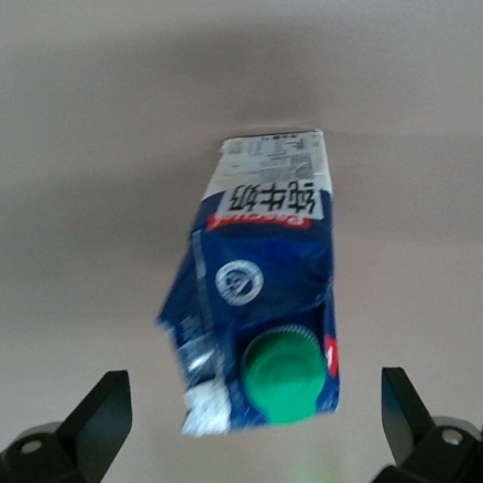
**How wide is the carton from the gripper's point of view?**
6 cm

